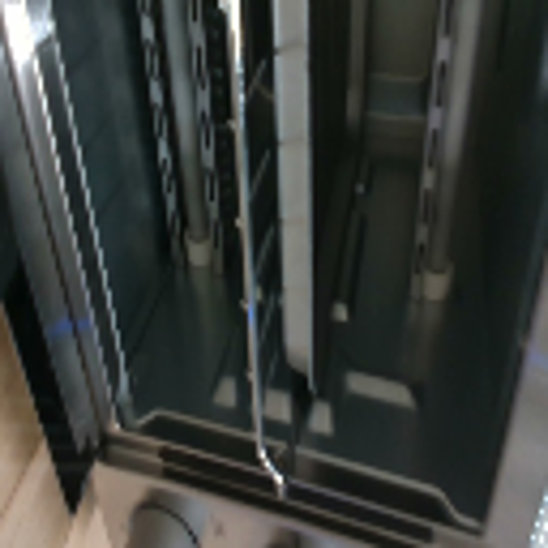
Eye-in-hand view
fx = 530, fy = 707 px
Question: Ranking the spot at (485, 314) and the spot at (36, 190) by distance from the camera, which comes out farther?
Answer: The spot at (485, 314) is farther.

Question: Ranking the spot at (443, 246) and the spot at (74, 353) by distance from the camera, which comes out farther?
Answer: The spot at (443, 246) is farther.

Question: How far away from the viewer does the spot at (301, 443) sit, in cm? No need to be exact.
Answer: The camera is 24 cm from the spot at (301, 443).

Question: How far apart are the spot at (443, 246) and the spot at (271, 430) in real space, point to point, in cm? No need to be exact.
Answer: Somewhere around 12 cm.

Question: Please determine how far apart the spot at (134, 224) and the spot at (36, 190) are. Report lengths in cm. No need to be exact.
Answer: Roughly 8 cm in a straight line.

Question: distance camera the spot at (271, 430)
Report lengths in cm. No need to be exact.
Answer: It's 24 cm away.

